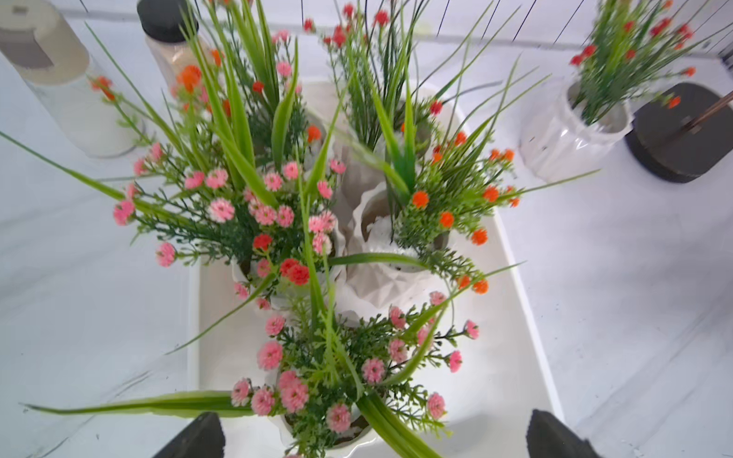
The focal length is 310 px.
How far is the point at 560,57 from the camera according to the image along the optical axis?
49.3 cm

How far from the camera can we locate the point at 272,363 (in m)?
0.12

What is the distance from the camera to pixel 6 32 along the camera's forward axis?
22.0 cm

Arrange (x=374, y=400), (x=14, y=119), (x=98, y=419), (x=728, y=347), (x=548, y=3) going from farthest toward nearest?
(x=548, y=3), (x=728, y=347), (x=14, y=119), (x=98, y=419), (x=374, y=400)

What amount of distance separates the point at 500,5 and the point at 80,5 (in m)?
0.55

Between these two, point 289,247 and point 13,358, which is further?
point 13,358

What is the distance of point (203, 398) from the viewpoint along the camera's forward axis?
0.14 meters

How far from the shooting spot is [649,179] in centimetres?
42.5

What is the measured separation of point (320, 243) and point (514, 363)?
0.652 feet

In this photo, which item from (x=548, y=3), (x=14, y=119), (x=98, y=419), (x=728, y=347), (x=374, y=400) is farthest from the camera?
(x=548, y=3)

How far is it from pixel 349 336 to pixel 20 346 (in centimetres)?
27.3

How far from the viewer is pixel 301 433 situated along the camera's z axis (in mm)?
124

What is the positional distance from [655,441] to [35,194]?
0.62 m

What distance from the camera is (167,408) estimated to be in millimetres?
139

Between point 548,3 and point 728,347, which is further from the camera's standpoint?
point 548,3

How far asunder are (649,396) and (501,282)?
21.0cm

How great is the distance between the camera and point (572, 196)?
390 millimetres

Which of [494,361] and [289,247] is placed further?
[494,361]

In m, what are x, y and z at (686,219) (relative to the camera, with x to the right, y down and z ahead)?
(0.417, -0.011, 0.408)

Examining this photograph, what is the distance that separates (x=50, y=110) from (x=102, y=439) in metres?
0.25

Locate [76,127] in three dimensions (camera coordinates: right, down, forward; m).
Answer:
(-0.259, -0.084, 0.285)

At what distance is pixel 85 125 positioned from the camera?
0.936 ft

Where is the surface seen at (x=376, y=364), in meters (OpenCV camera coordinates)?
(0.005, 0.057, 0.138)
